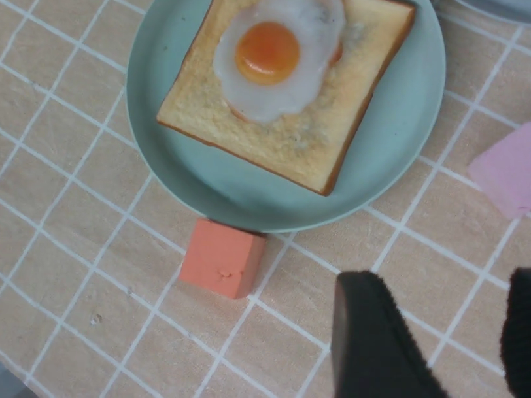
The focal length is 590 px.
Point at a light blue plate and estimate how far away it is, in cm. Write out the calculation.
Location: (231, 191)
Endpoints: (127, 79), (445, 79)
Size in pixels = 445 - 127 = 318 px
Actual size ~ 18.6 cm
Distance from the camera = focal length * actual size / size in pixels = 590 * 18.6 / 318 = 34.5 cm
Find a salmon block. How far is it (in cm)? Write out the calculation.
Location: (225, 251)
Endpoints: (212, 290), (231, 228)
Size in pixels = sqrt((231 - 212)**2 + (290 - 228)**2) = 65 px
Actual size ~ 3.5 cm
Distance from the camera = focal length * actual size / size in pixels = 590 * 3.5 / 65 = 31.8 cm
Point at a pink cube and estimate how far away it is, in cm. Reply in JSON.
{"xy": [527, 166], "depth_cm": 29.0}
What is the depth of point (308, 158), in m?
0.33
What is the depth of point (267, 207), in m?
0.35
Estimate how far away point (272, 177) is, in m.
0.35
